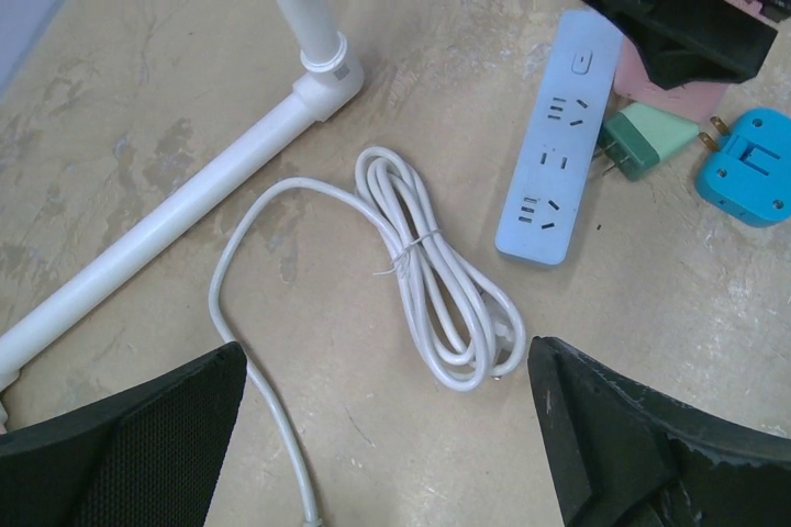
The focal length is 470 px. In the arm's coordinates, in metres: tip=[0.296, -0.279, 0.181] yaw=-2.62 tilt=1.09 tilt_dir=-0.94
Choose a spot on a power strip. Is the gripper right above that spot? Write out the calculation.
Power strip: pixel (556, 143)
Spot straight below the gripper: (449, 363)
Gap right in the picture ≈ 0.070 m
Gap up in the picture ≈ 0.135 m
Picture right, in the arm's axes = (cos(yaw), sin(yaw)) = (cos(-2.62), sin(-2.62)) = (-0.867, -0.498)
Picture up, in the arm's axes = (-sin(yaw), cos(yaw)) = (0.498, -0.867)
Move = gap right × picture right + gap up × picture up = 0.070 × (-0.867, -0.498) + 0.135 × (0.498, -0.867) = (0.007, -0.152) m
New position = tip + move = (0.296, -0.279) + (0.007, -0.152) = (0.303, -0.431) m
Distance to move = √(0.007² + (-0.152)²) = 0.152 m
Lined up (within 0.02 m)? 0.152 ≥ 0.02, so no
